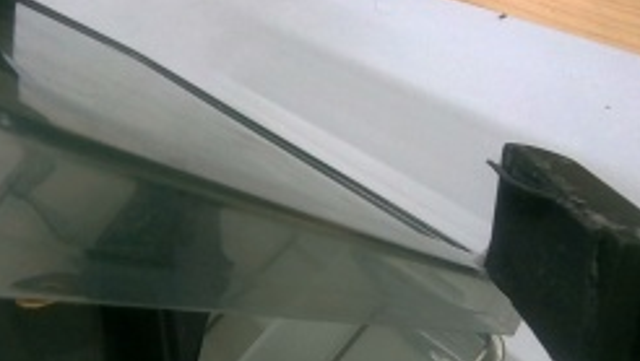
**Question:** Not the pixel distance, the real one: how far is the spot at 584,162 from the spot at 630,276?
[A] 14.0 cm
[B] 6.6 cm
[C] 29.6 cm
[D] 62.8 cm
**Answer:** A

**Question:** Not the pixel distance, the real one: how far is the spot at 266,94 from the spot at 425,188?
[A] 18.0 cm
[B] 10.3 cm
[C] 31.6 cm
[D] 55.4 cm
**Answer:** B

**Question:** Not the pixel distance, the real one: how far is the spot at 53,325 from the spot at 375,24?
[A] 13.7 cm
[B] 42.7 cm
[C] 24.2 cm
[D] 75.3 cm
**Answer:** C

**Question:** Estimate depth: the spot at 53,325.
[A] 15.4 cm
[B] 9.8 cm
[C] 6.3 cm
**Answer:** C

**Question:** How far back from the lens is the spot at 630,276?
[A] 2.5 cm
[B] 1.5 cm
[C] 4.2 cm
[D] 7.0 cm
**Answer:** D

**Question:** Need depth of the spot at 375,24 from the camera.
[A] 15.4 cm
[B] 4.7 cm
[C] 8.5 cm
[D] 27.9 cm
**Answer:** D

